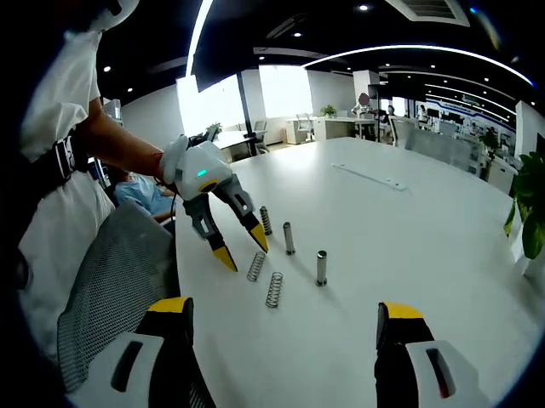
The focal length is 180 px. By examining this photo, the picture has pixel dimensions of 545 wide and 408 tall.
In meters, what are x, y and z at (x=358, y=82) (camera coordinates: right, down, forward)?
(2.512, -4.371, 4.199)

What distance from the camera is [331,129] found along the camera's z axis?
3.61 meters

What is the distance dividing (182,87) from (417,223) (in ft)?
15.59

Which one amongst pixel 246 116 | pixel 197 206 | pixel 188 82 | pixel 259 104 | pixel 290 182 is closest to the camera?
pixel 197 206

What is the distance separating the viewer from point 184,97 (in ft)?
9.99

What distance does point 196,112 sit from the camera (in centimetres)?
336.5

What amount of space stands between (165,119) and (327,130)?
3728 mm

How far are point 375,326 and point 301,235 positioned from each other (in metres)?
0.21

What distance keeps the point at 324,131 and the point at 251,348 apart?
4.16 meters

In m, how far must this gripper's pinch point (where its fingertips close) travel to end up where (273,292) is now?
0.12

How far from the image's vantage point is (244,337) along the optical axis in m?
0.18

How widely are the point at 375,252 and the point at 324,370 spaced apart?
0.20 metres

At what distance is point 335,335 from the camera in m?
0.17

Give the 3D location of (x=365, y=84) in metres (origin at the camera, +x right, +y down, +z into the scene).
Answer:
(2.651, -4.188, 4.029)

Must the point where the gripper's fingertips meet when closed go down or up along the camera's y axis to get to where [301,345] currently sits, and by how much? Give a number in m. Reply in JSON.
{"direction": "down", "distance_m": 0.084}

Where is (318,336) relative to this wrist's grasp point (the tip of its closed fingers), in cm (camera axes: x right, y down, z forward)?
(3.9, 7.6, 5.0)

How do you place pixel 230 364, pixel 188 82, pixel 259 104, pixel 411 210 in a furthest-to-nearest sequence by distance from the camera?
pixel 259 104 > pixel 188 82 > pixel 411 210 > pixel 230 364

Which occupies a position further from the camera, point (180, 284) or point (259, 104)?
point (259, 104)

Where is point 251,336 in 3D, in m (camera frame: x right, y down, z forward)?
(-0.036, 0.144, 0.185)

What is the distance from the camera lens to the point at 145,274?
23.3 centimetres

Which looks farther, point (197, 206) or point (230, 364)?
point (197, 206)

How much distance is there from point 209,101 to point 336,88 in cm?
397.8

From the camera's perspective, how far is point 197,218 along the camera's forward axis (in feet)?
0.81

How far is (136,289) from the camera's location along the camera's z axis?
19.3 cm

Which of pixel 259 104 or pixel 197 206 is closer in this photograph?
pixel 197 206

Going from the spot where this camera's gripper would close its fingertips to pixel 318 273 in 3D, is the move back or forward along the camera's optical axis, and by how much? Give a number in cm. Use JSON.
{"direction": "forward", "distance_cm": 10.3}

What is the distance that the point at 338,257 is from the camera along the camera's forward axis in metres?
0.28
